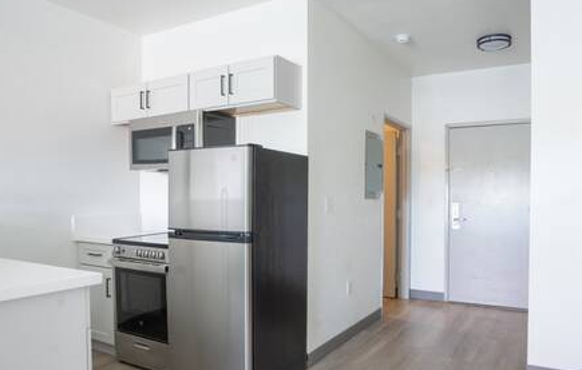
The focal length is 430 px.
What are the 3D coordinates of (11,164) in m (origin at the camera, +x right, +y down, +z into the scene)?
(-1.94, -0.13, 3.12)

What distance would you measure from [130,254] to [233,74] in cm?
144

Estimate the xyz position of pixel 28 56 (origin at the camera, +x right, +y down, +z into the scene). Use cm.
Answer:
(-187, -92, 324)

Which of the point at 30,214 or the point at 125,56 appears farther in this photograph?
the point at 125,56

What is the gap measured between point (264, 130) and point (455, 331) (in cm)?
247

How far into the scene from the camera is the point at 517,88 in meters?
4.52

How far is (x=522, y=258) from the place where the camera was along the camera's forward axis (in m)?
4.45

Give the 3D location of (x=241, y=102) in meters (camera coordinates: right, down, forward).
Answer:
(-0.33, -0.56, 2.99)

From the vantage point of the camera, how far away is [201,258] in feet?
8.35

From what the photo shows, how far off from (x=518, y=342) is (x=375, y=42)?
290 centimetres

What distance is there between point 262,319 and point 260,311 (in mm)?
58

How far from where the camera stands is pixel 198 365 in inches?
100

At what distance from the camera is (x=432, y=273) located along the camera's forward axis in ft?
16.1

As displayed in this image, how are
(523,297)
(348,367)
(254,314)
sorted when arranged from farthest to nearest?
(523,297) > (348,367) > (254,314)

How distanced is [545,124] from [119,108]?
3.20 m

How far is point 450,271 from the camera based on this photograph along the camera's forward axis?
4823 mm

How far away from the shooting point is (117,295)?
10.2 ft

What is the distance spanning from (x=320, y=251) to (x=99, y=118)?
215 centimetres

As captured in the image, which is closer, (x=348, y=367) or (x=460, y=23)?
(x=348, y=367)

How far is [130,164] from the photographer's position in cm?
374

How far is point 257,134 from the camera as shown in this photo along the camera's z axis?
10.6ft

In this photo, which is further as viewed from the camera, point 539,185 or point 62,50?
point 62,50

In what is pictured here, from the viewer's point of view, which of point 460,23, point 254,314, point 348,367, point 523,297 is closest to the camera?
point 254,314
